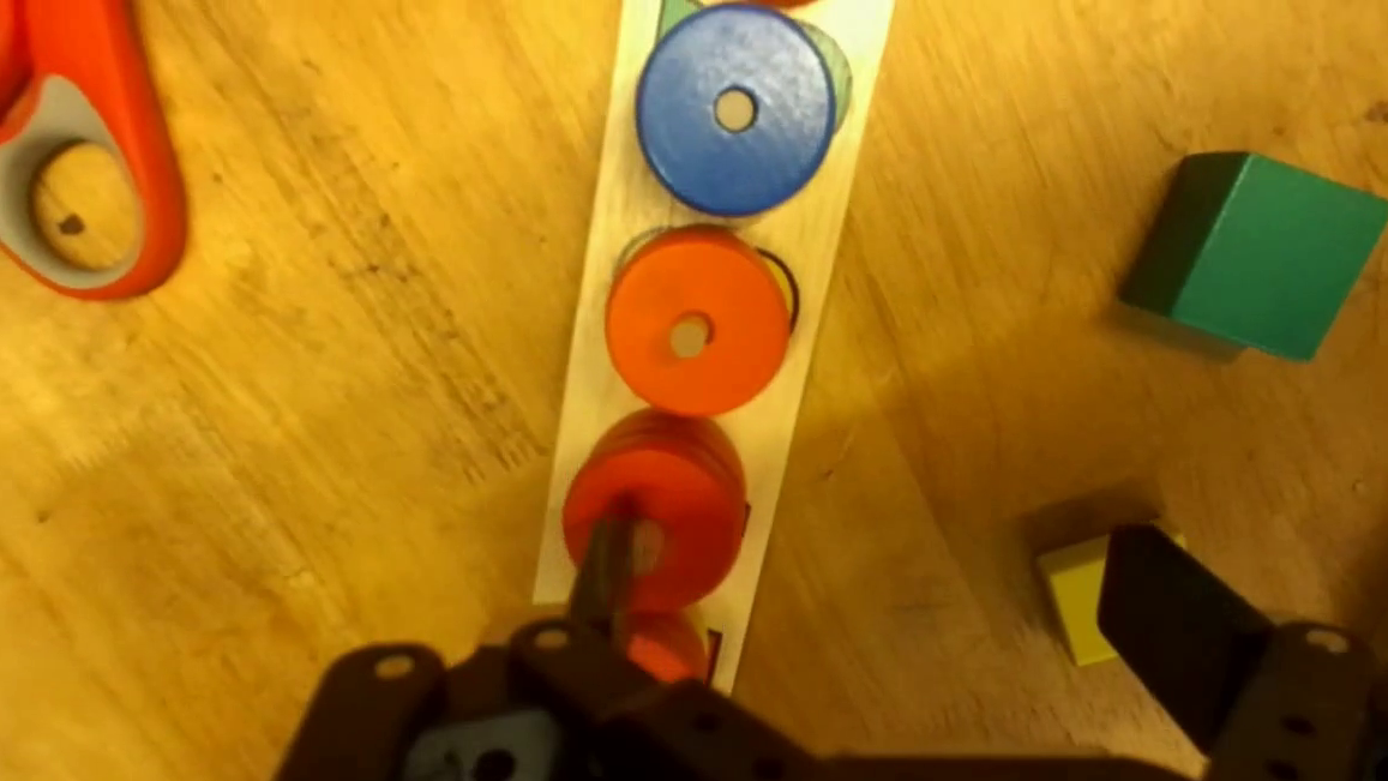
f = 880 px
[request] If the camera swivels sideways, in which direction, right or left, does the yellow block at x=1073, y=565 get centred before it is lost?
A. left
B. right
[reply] B. right
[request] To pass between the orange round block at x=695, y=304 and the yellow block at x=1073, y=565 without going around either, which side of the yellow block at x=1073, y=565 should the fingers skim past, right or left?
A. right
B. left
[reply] B. left
